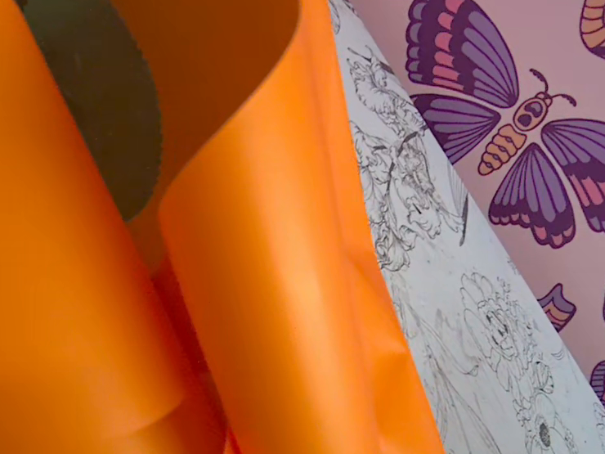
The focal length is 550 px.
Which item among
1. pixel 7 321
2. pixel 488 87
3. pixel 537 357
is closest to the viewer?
pixel 7 321

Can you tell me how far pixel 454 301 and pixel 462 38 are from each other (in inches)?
12.00

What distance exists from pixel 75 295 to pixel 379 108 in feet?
1.517

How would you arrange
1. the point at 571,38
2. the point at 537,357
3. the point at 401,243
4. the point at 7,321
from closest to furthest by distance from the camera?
the point at 7,321
the point at 401,243
the point at 537,357
the point at 571,38

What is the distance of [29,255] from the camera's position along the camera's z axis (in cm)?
9.4

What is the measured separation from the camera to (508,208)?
0.662 meters

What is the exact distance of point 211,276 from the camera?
0.087m

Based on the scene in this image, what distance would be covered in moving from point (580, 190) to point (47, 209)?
2.045 ft

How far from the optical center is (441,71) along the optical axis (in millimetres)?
660

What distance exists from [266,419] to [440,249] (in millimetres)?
405

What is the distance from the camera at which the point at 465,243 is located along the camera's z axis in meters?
0.533

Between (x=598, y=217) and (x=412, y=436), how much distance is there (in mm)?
546

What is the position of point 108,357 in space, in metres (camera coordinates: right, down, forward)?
(-0.038, 0.023, 0.099)

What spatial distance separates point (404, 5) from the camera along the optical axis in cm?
66.0

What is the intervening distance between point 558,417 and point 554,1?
364 mm

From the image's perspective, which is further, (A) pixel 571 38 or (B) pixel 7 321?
(A) pixel 571 38

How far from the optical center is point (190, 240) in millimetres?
86

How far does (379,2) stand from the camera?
0.669 metres

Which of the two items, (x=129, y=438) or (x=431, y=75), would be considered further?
(x=431, y=75)

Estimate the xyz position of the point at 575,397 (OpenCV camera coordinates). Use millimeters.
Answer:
(247, 153, 551)

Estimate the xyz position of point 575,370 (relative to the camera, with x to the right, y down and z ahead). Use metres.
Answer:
(0.262, 0.137, 0.590)

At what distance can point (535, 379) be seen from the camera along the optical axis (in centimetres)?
50.2

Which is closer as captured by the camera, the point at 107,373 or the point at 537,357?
the point at 107,373
